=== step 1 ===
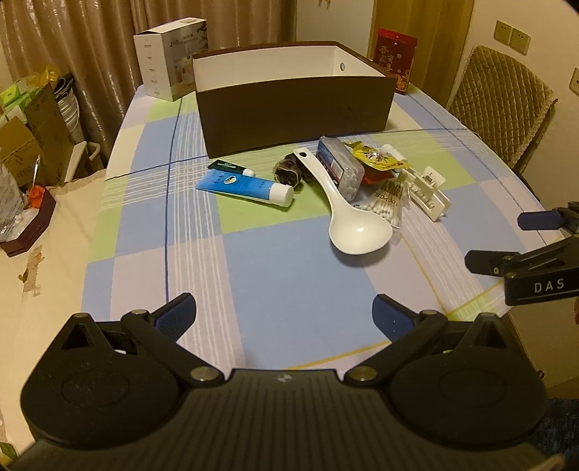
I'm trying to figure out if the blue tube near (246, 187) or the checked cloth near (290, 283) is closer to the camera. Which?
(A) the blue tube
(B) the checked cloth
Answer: (B)
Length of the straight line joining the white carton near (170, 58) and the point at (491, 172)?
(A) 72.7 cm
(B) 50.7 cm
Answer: (A)
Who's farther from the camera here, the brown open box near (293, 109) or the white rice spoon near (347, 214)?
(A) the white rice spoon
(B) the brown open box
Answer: (B)
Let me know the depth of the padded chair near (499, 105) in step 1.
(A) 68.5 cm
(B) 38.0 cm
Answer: (A)
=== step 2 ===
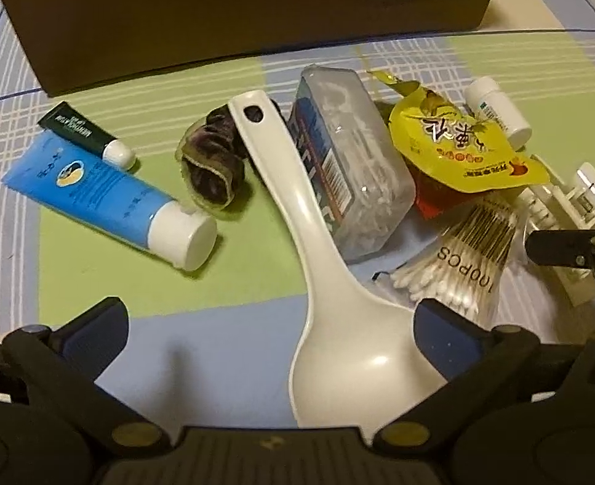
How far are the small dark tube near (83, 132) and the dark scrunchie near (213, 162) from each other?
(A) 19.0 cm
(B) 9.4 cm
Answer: (B)
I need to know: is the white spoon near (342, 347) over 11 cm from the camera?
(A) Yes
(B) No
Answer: (A)
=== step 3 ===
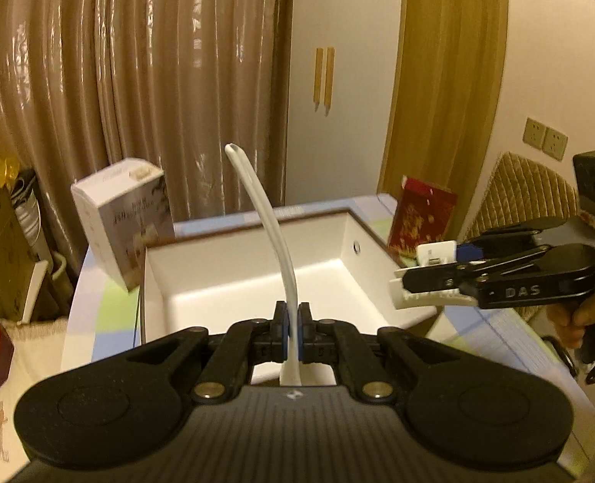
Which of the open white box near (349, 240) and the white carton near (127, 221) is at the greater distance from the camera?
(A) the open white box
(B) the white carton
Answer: (A)
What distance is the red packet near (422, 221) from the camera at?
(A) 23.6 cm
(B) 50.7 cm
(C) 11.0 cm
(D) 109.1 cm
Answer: (B)
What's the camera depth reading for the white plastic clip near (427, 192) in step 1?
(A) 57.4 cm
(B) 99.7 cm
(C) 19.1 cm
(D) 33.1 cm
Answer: (D)
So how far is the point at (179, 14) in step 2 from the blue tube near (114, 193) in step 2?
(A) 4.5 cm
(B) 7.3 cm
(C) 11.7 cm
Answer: (C)
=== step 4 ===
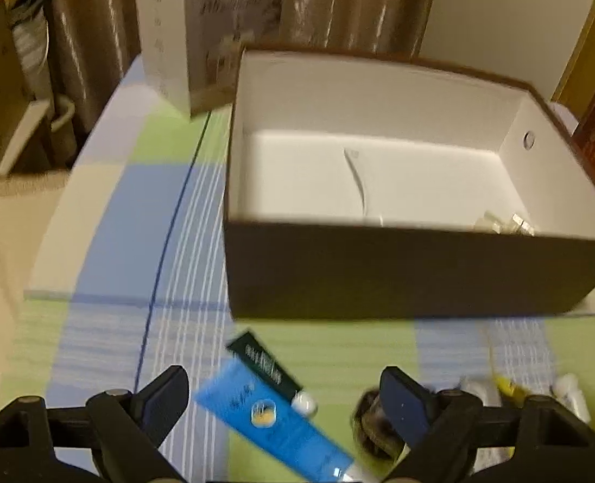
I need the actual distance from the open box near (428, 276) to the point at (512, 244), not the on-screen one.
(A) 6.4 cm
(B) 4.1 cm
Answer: (A)
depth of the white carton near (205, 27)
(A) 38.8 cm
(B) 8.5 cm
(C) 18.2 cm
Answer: (A)
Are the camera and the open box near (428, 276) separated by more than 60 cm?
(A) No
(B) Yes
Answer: (A)
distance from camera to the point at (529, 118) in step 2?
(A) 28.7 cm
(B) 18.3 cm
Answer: (A)
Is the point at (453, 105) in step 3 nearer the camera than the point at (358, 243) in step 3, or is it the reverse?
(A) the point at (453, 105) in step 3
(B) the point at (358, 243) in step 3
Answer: (B)
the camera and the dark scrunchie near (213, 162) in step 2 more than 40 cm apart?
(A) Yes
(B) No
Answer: (B)
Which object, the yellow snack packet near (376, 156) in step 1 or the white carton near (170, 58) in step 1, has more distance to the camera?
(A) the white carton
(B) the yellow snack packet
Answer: (A)
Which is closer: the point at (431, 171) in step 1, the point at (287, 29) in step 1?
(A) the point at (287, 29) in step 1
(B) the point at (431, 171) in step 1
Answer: (B)
